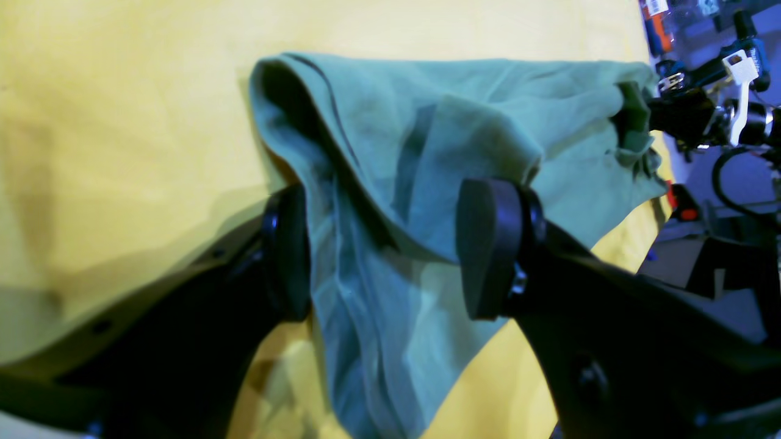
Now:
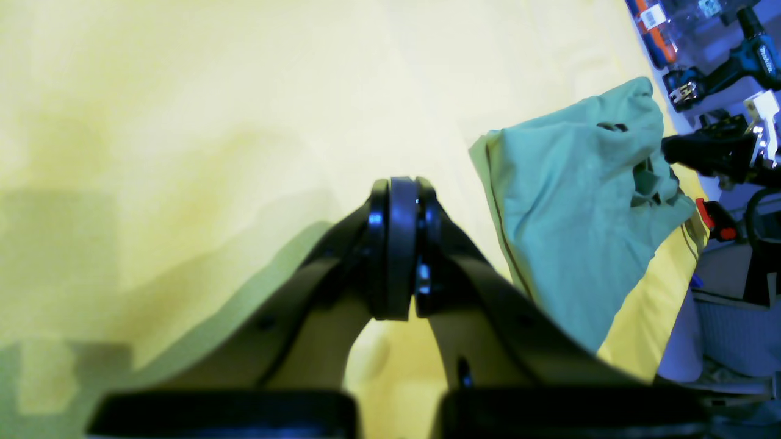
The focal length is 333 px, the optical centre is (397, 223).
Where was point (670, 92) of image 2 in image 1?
[660, 80]
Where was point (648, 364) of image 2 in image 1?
hidden
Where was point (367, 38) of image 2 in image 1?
out of view
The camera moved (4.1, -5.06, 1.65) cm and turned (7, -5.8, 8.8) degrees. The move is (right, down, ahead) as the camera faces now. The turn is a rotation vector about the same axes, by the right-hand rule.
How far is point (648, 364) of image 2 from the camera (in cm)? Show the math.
In image 1: hidden, so can't triangulate
Depth ≈ 30.0 cm
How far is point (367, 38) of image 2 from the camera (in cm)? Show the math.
In image 1: out of view, so can't triangulate
Depth ≈ 18.4 cm
